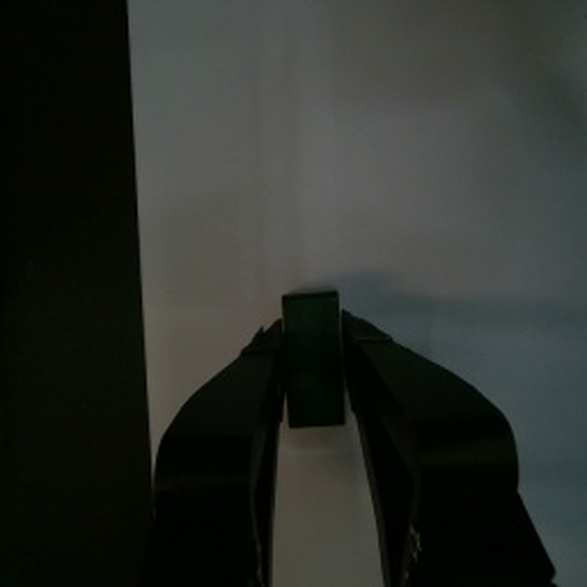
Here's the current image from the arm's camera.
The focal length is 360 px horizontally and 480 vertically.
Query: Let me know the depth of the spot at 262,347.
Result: about 11.6 cm
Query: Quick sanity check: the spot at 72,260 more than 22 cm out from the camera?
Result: no
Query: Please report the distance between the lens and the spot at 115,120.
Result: about 15.7 cm
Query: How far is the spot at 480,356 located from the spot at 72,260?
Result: about 17.8 cm
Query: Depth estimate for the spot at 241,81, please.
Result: about 14.7 cm
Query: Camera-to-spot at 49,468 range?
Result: about 16.9 cm
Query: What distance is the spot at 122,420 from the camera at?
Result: about 16.2 cm
